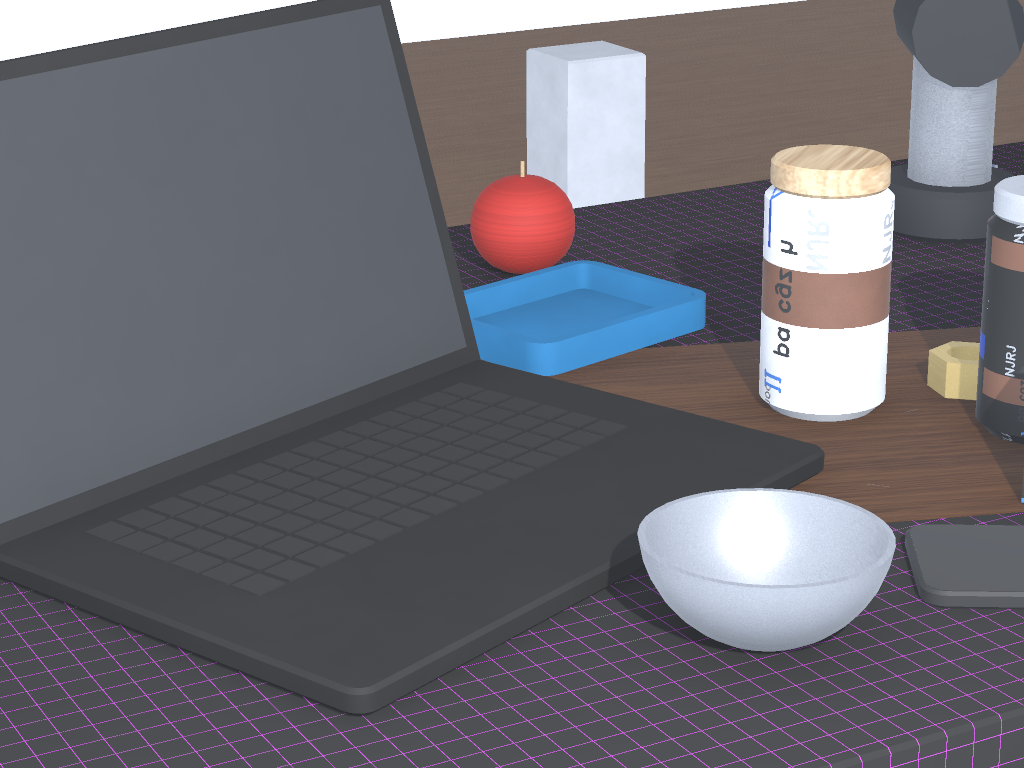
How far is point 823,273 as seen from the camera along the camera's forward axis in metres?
1.16

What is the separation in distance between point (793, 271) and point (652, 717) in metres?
0.35

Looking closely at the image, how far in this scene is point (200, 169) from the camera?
3.672 feet

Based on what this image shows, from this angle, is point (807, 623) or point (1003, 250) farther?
point (1003, 250)

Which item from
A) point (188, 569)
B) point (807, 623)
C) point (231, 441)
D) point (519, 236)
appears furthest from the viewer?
point (519, 236)

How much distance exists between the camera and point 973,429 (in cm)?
117.8

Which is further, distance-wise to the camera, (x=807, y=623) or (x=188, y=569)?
(x=188, y=569)

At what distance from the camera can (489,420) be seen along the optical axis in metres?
1.16

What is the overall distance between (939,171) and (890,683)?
689 mm

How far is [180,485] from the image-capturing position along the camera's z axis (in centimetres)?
107.9

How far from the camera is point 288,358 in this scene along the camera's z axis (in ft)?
3.77

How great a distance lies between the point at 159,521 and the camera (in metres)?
1.04

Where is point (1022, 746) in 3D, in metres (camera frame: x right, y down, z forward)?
(0.200, 0.142, 0.887)

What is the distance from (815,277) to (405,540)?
11.05 inches

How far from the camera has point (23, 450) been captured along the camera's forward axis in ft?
3.37

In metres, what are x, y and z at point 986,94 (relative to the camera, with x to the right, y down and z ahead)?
(0.317, -0.193, 1.511)

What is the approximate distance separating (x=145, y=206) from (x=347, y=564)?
220 mm
